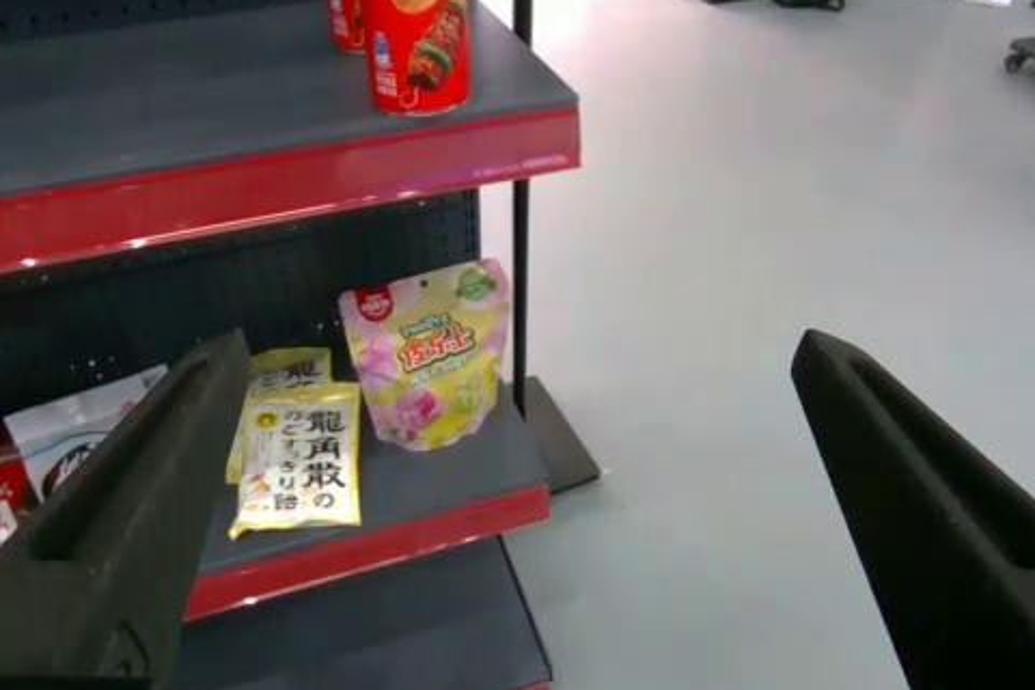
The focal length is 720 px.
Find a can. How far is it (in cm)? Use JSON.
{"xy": [406, 59], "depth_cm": 43.5}
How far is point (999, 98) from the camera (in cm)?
270.9
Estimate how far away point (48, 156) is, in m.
0.44
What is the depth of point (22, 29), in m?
0.61
